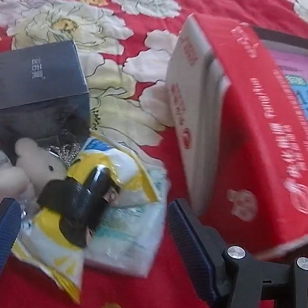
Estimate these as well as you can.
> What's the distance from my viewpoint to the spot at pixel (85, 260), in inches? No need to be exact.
6
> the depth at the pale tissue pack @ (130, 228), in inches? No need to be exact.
6
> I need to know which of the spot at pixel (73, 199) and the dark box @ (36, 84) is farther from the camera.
dark box @ (36, 84)
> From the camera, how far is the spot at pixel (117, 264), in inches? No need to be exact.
6
